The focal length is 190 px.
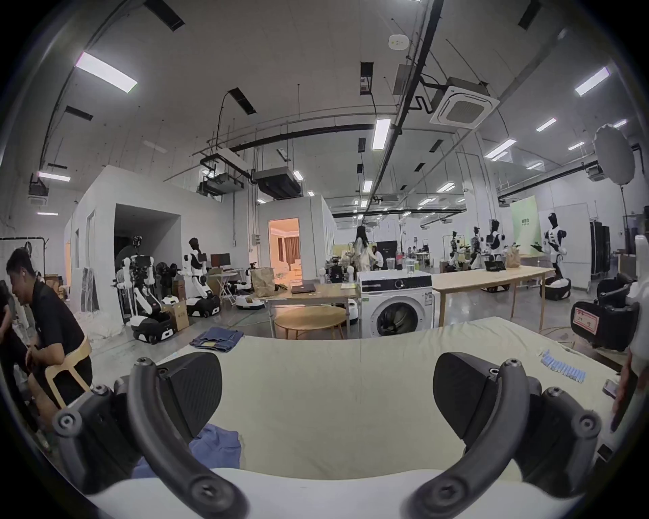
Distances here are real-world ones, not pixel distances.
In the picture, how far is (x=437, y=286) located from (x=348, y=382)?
1151mm

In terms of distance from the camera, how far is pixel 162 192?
3324mm

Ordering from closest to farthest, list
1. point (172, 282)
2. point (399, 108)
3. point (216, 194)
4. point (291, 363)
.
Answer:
point (291, 363), point (399, 108), point (172, 282), point (216, 194)

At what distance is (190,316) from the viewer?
306.8 centimetres

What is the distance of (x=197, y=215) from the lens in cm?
456.0

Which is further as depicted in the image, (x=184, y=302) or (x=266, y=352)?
(x=184, y=302)

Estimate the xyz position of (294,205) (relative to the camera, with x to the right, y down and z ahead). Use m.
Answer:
(-1.064, -1.884, 6.456)

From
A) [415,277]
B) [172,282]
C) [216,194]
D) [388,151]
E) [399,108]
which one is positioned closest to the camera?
[415,277]

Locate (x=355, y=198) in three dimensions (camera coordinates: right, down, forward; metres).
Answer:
(1.447, -2.915, 8.667)

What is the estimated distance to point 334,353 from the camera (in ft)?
2.886

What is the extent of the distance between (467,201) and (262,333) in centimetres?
726.6

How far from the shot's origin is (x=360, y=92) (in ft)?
12.242

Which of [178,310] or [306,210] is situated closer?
[178,310]

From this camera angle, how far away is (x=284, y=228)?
6998mm

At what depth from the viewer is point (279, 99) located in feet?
12.487

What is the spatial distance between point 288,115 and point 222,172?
2617mm

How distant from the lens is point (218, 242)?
5.361 metres

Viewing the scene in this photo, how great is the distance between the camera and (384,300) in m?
1.406

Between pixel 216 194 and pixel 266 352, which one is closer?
pixel 266 352

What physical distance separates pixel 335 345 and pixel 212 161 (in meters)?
5.680

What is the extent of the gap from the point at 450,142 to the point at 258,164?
735.9 centimetres

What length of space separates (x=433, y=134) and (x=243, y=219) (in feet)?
24.234

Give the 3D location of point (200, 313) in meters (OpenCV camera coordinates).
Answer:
(-2.338, 1.011, 3.064)
